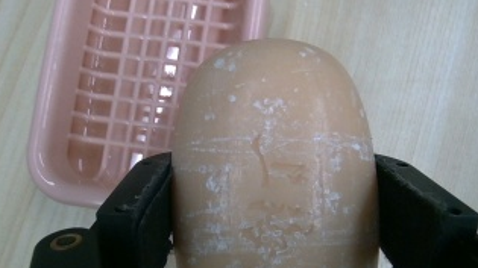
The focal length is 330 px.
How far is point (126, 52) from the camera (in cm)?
15.4
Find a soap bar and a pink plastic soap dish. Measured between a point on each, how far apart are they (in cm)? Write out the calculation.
Soap bar: at (275, 186), depth ≈ 7.5 cm
Pink plastic soap dish: at (141, 24), depth ≈ 15.6 cm
Offset across the image ≈ 8.9 cm
Depth offset = 15.6 - 7.5 = 8.1 cm
Straight-line distance = √(offset across the image² + depth offset²) = √(8.9² + 8.1²) = 12.0 cm
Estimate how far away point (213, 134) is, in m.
0.079
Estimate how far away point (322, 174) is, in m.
0.076
